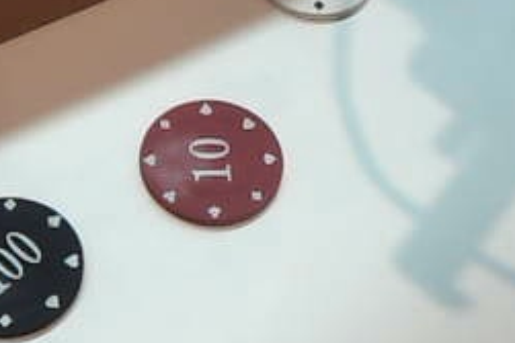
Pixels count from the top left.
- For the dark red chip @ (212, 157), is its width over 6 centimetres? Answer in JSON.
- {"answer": false}
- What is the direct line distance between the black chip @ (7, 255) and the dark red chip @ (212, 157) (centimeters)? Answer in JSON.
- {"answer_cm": 6.1}
